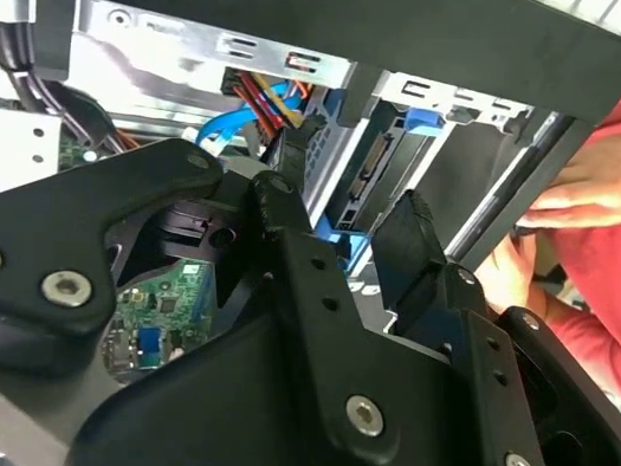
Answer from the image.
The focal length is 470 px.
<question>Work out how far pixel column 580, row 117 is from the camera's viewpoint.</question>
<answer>0.203 meters or so.</answer>
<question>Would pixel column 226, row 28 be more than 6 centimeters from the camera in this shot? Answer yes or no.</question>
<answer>Yes.</answer>
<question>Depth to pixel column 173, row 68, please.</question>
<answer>Around 0.309 meters.</answer>
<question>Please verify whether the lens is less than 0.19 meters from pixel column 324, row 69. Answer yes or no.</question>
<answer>Yes.</answer>
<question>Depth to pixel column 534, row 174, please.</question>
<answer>Roughly 0.224 meters from the viewpoint.</answer>
